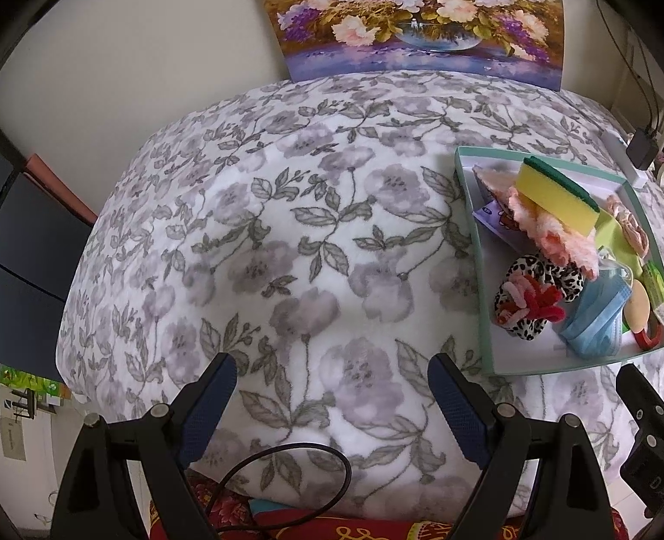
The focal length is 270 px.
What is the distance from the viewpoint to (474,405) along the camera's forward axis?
6.7 cm

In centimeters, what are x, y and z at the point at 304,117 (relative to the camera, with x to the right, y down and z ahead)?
(-4.4, -24.9, 37.9)

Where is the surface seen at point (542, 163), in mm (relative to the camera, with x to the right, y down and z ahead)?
(162, -85, 144)

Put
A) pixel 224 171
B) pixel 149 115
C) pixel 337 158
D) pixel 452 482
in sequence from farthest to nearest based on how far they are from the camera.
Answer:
pixel 149 115
pixel 224 171
pixel 337 158
pixel 452 482

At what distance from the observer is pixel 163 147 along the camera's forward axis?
50.5 centimetres

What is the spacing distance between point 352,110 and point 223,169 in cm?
21.6

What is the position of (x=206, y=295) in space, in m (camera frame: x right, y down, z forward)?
(-0.141, 0.028, 0.272)

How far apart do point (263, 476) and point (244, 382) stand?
9.2 cm

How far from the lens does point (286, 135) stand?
0.365m

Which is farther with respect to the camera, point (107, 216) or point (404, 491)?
point (107, 216)

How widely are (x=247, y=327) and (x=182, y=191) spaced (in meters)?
0.284

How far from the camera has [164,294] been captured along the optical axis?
0.289m

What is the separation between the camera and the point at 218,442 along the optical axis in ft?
0.646

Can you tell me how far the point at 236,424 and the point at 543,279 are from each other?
0.968 ft

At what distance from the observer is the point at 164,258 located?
31.8 centimetres

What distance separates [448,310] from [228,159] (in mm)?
380

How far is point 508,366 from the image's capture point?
171 mm

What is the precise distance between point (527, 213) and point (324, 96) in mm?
391

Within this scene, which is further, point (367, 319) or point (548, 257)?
point (367, 319)

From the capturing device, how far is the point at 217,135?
0.434 metres

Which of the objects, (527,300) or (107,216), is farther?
(107,216)

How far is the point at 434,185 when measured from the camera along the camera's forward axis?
0.865 ft

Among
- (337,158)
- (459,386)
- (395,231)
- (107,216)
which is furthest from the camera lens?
(107,216)
